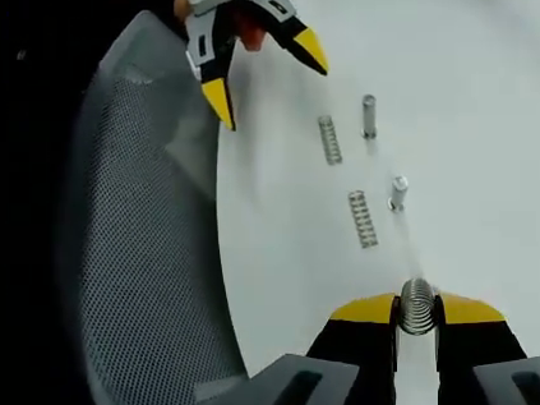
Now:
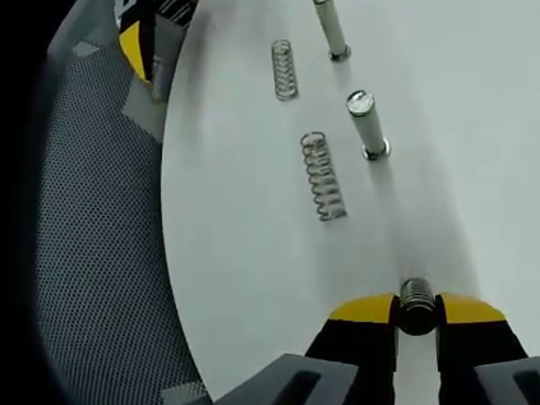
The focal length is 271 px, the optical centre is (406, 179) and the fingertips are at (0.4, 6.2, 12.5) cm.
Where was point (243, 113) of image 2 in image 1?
[297, 167]
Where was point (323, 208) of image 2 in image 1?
[364, 239]
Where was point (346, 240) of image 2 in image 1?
[376, 264]
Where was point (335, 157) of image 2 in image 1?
[370, 206]
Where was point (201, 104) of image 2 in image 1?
[254, 152]
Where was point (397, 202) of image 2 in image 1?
[410, 238]
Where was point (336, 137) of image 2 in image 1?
[371, 193]
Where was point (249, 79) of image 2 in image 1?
[299, 140]
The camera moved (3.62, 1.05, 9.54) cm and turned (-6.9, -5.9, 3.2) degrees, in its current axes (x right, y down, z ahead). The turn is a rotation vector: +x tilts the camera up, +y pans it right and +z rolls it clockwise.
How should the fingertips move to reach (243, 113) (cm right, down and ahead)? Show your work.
Same point in image 1: (297, 167)
Lens distortion: too large to triangulate
Estimated depth ≈ 17.2 cm
Right of the camera ≈ -12.2 cm
Down from the camera ≈ -5.0 cm
From the fingertips = (right, down, depth) - fingertips = (-12.2, -5.0, 17.2) - (0.4, 6.2, 12.5) = (-12.6, -11.2, 4.7) cm
Between the fingers? no
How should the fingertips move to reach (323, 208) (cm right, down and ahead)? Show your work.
Same point in image 1: (364, 239)
Lens distortion: small
With the camera's turn undone = (364, 239) rotated by (6.9, 5.9, -3.2) degrees = (395, 206)
Disparity in x = 395 - 323 = 72 px
Pixels from centre = 395 - 406 = -11 px
Depth = (focal length * move right - pixels from centre * move ahead) / disparity = (271 * 3.62 - (-11) * 9.54) / 72 = (981.02 - (-104.94)) / 72 = 1085.96 / 72 = 15.1 cm
Right of the camera ≈ -4.8 cm
Down from the camera ≈ 1.6 cm
From the fingertips = (right, down, depth) - fingertips = (-4.8, 1.6, 15.1) - (0.4, 6.2, 12.5) = (-5.2, -4.6, 2.6) cm
Between the fingers? no
